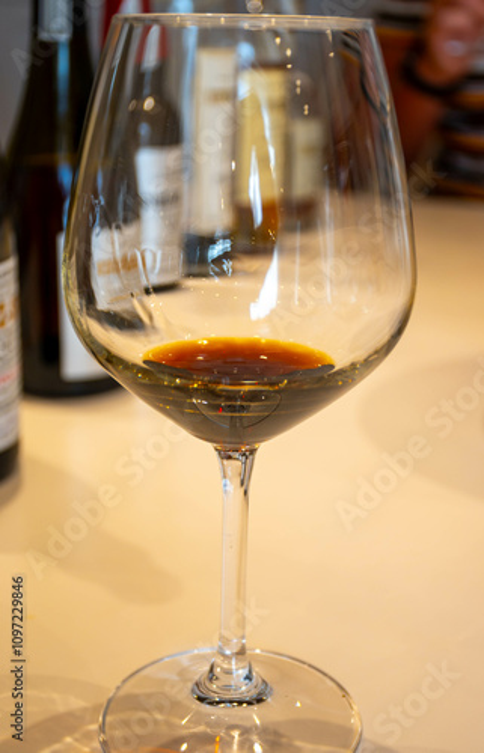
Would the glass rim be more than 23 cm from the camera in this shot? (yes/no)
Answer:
Yes
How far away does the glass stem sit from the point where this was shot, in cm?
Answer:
48.6
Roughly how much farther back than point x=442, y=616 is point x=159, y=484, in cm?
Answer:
9.8
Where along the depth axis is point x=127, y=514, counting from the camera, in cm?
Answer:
60.3
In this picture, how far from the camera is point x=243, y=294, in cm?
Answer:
49.0
